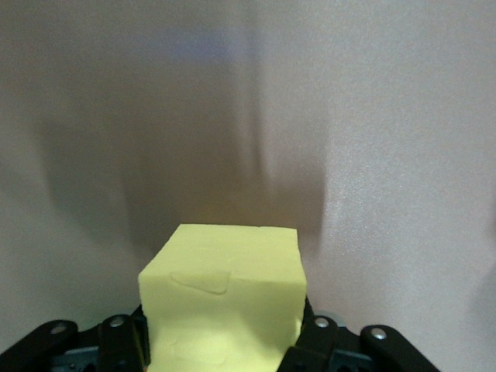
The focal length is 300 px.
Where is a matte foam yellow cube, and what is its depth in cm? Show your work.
Position in the image: (222, 291)
Opposite edges: (141, 298), (304, 298)
Apparent size = 304 - 141 = 163 px
Actual size ≈ 5.9 cm
Depth = focal length · actual size / apparent size = 300 · 5.9 / 163 = 10.9 cm
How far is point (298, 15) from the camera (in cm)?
13.1
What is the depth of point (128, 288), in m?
0.180
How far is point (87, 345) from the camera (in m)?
0.104
